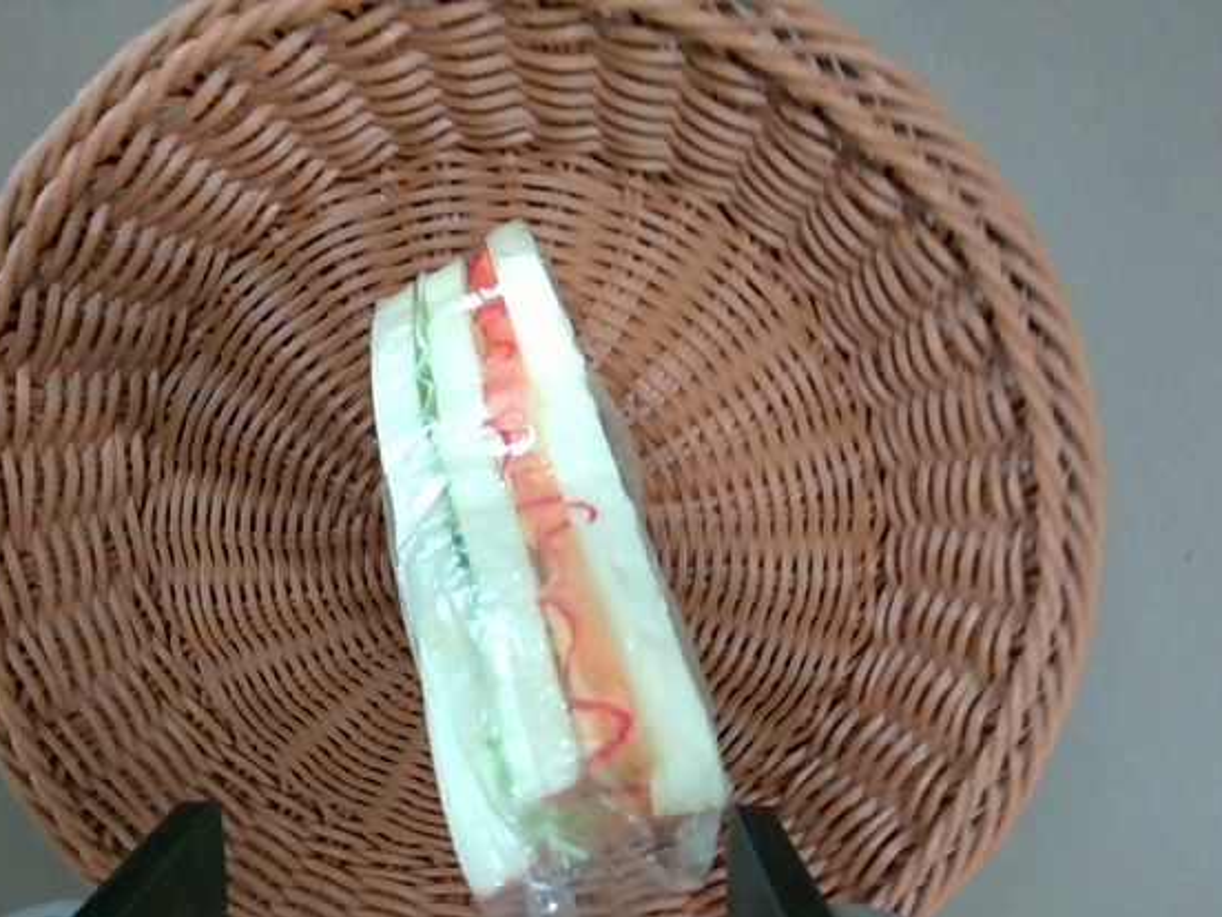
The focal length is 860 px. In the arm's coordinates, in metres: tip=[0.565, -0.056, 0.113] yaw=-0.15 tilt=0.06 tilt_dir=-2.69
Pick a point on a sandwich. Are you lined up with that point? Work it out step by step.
Sandwich: pixel (536, 647)
Spot straight below the gripper: (482, 818)
Error right in the image ≈ 0.010 m
Error up in the image ≈ 0.031 m
Image right, in the arm's axes = (cos(yaw), sin(yaw)) = (cos(-0.15), sin(-0.15)) = (0.989, -0.149)
Image up, in the arm's axes = (-sin(yaw), cos(yaw)) = (0.149, 0.989)
Move = error right × image right + error up × image up = 0.010 × (0.989, -0.149) + 0.031 × (0.149, 0.989) = (0.015, 0.029) m
Target = tip + move = (0.565, -0.056) + (0.015, 0.029) = (0.580, -0.027) m
Distance to move = √(0.015² + 0.029²) = 0.033 m
Lined up (within 0.02 m)? 0.033 ≥ 0.02, so no
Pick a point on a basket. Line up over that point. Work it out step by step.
Basket: pixel (100, 444)
Spot straight below the gripper: (482, 818)
Error right in the image ≈ -0.120 m
Error up in the image ≈ 0.064 m
Image right, in the arm's axes = (cos(yaw), sin(yaw)) = (cos(-0.15), sin(-0.15)) = (0.989, -0.149)
Image up, in the arm's axes = (-sin(yaw), cos(yaw)) = (0.149, 0.989)
Move = error right × image right + error up × image up = -0.120 × (0.989, -0.149) + 0.064 × (0.149, 0.989) = (-0.109, 0.081) m
Target = tip + move = (0.565, -0.056) + (-0.109, 0.081) = (0.456, 0.025) m
Distance to move = √((-0.109)² + 0.081²) = 0.136 m
Lined up before the move (within 0.02 m)? 0.136 ≥ 0.02, so no
